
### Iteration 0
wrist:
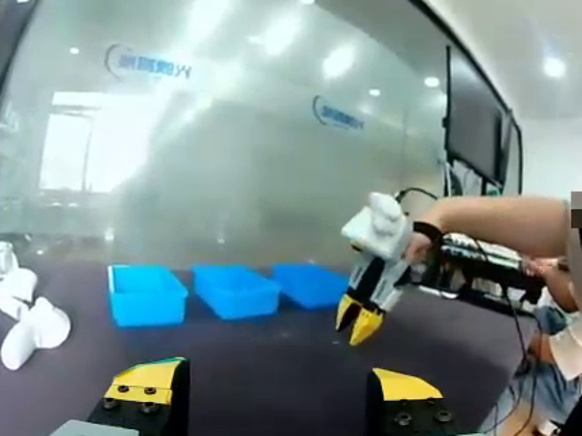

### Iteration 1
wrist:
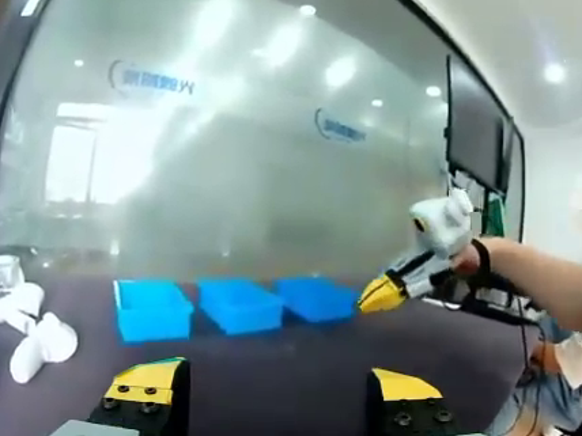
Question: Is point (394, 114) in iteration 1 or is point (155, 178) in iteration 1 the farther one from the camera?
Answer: point (394, 114) in iteration 1

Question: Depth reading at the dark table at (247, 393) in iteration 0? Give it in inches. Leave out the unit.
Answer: 9.9


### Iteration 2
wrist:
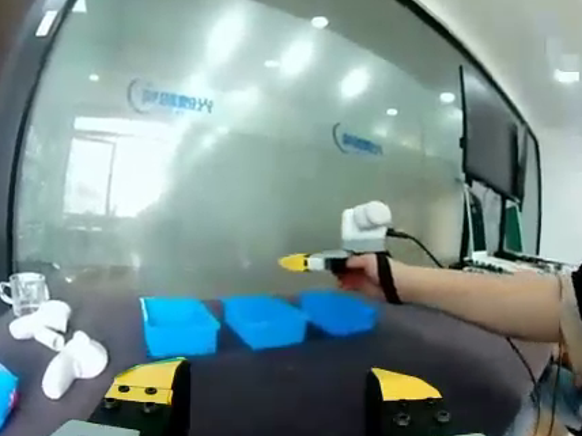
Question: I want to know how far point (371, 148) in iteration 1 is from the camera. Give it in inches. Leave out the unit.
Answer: 42.4

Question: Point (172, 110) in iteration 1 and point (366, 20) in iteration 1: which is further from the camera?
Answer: point (366, 20) in iteration 1

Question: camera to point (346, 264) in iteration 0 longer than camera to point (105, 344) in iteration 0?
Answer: Yes.

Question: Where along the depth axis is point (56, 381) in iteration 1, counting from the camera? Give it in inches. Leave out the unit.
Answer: 7.8

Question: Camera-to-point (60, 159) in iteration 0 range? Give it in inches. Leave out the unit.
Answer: 20.1

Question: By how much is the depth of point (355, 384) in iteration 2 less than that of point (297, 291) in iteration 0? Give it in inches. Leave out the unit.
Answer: 8.1

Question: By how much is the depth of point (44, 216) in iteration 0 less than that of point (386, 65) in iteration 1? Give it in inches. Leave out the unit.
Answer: 24.4

